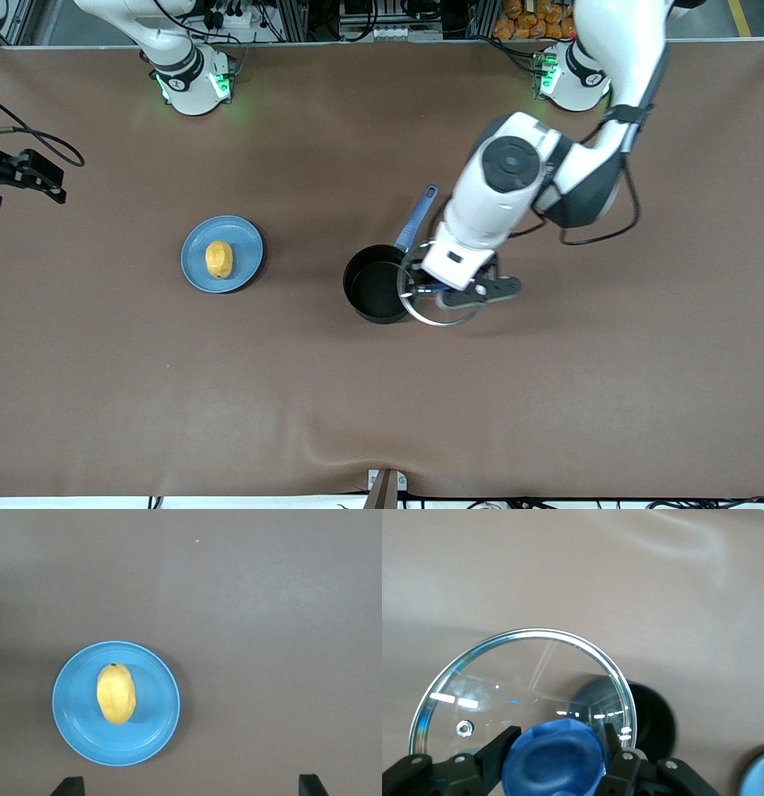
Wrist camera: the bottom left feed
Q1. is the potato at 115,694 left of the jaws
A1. yes

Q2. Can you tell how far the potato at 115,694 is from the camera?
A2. approx. 0.521 meters

